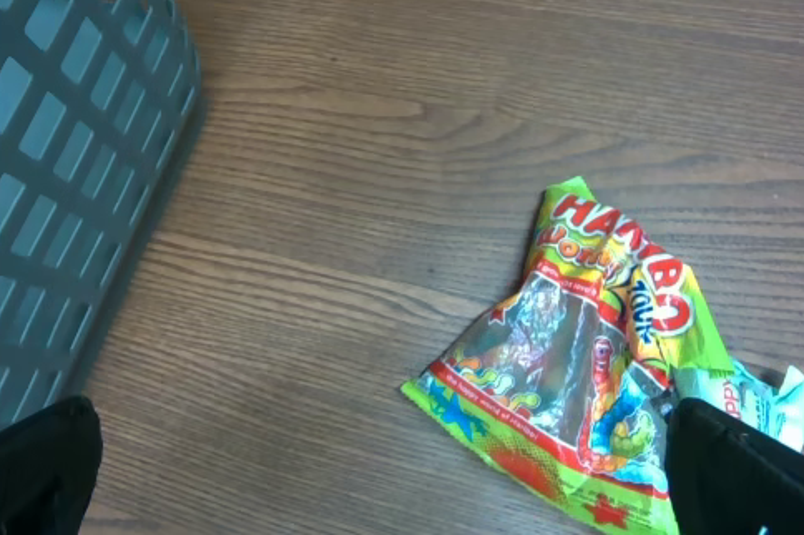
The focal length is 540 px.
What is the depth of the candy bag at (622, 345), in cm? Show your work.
Real size ≈ 13.4 cm
Opposite edges: (522, 481), (682, 265)
Apparent size = sqrt((682 - 522)^2 + (481 - 265)^2) = 269 px
Depth = focal length * real size / apparent size = 540 * 13.4 / 269 = 26.9 cm
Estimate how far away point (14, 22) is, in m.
0.189
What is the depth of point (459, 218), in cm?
33.5
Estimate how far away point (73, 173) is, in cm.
24.1
